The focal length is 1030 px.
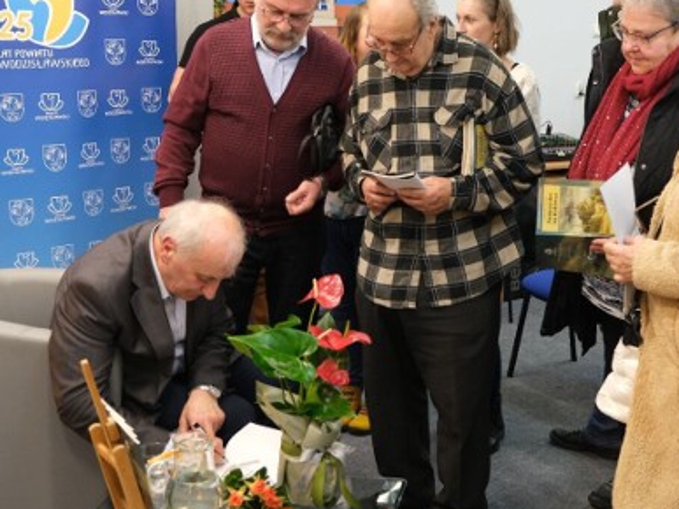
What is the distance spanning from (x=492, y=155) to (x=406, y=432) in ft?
2.69

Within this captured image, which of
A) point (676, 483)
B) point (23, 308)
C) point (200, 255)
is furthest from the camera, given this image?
point (23, 308)

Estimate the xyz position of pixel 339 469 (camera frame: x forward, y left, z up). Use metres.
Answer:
(2.08, 0.00, -0.43)

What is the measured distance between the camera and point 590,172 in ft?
8.68

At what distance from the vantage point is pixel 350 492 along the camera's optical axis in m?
2.12

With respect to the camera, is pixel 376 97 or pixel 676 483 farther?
pixel 376 97

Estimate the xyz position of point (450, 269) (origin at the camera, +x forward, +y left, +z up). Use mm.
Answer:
(2542, -273, -37)

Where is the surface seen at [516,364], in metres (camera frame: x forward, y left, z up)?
(4.37, -0.75, -0.47)

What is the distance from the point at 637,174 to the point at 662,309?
49 cm

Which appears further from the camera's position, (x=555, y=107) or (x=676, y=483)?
(x=555, y=107)

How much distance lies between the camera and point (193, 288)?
2363 millimetres

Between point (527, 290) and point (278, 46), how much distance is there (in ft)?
5.02

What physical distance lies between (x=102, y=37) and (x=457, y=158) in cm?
176

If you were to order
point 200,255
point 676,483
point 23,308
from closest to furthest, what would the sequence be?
point 676,483, point 200,255, point 23,308

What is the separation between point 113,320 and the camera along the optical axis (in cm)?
233

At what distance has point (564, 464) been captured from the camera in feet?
11.2

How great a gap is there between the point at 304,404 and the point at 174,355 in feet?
1.92

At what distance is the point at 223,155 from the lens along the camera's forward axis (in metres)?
3.04

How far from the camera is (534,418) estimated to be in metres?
3.78

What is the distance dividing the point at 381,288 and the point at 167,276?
549 millimetres

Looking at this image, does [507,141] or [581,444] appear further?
[581,444]

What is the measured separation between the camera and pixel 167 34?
3998 millimetres

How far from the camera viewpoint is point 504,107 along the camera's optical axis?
2.53m
